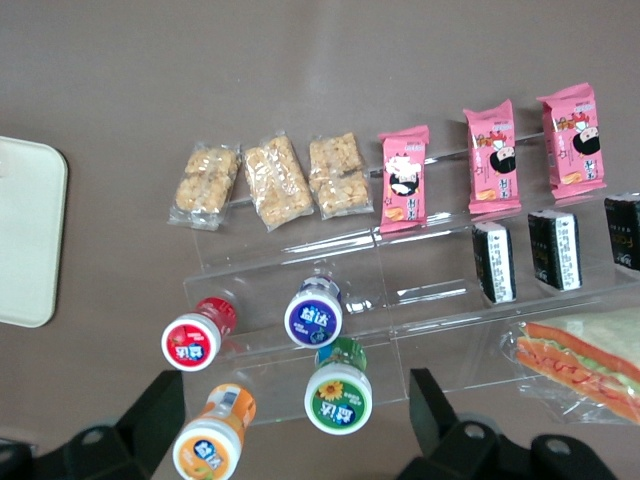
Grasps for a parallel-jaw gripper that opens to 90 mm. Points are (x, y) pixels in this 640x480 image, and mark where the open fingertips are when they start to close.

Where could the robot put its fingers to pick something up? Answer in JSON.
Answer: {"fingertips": [[373, 183], [427, 182]]}

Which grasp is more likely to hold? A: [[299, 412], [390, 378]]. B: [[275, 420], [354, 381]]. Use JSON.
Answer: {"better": "A", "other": "finger_hits_object"}

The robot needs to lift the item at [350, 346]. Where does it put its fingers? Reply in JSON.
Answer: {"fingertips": [[288, 394], [370, 345]]}

